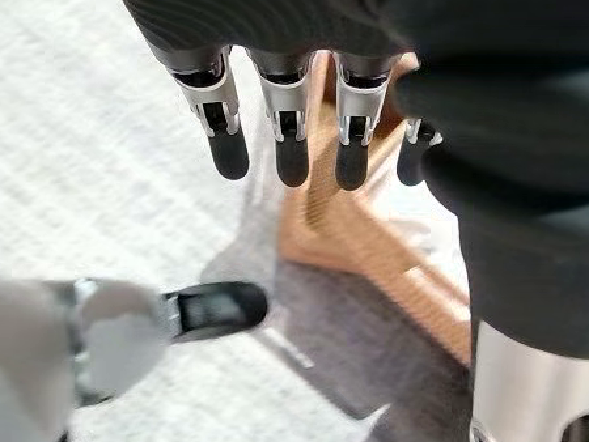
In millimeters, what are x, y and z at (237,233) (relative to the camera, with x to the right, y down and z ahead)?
(-77, 17, 548)

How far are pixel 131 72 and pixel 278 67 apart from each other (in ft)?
1.74

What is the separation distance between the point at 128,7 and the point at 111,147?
509 millimetres

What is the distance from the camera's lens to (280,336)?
0.52 metres

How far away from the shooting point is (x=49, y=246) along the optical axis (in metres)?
0.50

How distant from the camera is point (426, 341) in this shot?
54.7 centimetres

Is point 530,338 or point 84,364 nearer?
point 530,338

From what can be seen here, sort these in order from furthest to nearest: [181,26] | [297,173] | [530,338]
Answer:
1. [297,173]
2. [181,26]
3. [530,338]

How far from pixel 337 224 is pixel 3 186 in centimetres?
40.7

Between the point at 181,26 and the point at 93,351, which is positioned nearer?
the point at 181,26

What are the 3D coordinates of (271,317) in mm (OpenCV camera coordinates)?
(-31, 126, 521)

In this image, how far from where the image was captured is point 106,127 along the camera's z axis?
558mm

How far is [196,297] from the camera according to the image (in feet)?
1.56

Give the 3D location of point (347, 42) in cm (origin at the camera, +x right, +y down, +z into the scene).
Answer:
(1.0, -3.4, 8.3)

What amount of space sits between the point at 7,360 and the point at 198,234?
0.35 meters

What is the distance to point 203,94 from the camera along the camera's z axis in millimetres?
134

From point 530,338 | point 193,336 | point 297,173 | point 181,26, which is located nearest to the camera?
point 530,338

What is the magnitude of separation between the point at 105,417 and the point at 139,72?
44.6 centimetres

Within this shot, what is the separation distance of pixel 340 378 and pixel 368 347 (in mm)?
57

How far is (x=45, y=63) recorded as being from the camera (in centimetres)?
56.8

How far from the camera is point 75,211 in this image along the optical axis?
51.7cm

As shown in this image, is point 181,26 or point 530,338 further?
point 181,26

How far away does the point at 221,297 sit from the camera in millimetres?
482
